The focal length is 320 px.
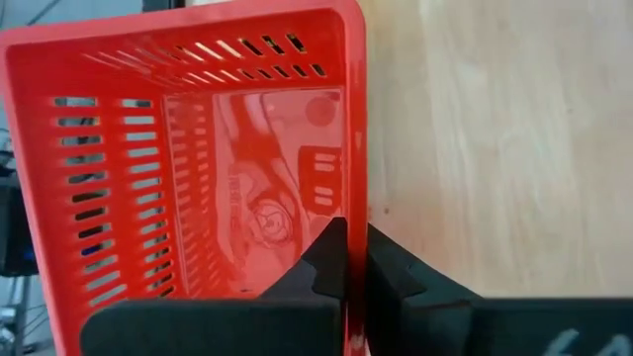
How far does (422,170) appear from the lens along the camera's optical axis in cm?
28.6

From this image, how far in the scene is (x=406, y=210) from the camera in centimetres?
28.9

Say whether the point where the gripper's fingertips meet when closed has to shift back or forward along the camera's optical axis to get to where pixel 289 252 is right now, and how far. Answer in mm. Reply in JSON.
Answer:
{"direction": "forward", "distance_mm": 74}

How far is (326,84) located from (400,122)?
158 mm

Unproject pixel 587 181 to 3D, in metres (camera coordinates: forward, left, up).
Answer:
(0.226, -0.192, 0.000)

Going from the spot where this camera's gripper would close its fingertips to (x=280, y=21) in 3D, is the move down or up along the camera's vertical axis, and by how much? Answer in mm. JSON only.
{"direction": "up", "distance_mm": 62}

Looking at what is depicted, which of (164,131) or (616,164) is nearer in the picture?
(164,131)

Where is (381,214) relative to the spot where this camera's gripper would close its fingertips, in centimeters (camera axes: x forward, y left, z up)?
(19.1, -4.8, -1.2)

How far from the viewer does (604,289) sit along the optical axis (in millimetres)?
214

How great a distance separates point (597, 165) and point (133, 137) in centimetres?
29.7

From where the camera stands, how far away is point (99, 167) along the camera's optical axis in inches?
5.51

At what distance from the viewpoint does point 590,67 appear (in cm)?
23.4

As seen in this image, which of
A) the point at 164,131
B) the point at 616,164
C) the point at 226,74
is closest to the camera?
the point at 226,74

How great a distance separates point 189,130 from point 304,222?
3.25 inches

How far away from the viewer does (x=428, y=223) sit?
277 millimetres

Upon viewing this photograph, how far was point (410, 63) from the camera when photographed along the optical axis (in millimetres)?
304

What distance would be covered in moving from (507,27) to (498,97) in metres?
0.061

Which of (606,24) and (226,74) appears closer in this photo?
(226,74)

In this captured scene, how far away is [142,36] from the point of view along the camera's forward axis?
9.9cm

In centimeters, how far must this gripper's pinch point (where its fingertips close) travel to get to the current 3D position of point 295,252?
7.9

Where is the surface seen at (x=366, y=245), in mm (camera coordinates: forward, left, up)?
(83, -12, -17)

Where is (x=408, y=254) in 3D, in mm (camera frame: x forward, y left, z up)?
(77, -22, -18)

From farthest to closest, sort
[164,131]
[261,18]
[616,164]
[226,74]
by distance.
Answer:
[616,164] > [164,131] > [226,74] > [261,18]

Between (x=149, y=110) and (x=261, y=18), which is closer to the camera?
(x=261, y=18)

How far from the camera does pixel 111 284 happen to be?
0.146m

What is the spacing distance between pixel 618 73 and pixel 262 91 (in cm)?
25.0

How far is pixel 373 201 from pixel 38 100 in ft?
0.817
